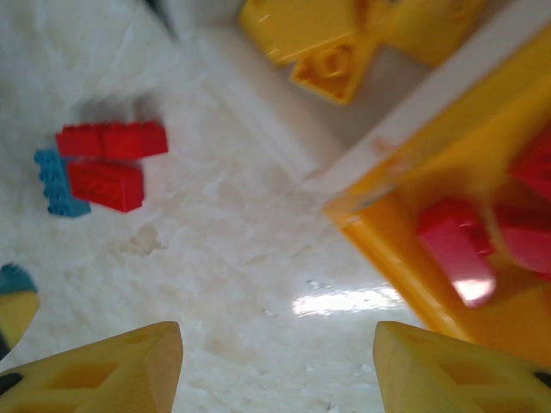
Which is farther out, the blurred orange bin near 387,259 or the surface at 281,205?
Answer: The surface at 281,205
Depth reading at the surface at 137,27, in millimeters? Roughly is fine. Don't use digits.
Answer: Two hundred thirty-nine millimetres
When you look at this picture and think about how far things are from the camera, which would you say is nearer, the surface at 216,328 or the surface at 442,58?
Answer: The surface at 442,58
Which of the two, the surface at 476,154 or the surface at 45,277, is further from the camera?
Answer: The surface at 45,277
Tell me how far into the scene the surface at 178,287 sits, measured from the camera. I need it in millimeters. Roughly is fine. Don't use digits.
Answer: Three hundred seven millimetres
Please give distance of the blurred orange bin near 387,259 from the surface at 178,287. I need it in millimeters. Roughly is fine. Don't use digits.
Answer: Two hundred six millimetres
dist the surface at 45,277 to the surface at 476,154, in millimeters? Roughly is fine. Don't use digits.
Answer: Four hundred sixty-two millimetres
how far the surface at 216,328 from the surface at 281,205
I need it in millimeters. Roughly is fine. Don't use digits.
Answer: One hundred forty-one millimetres
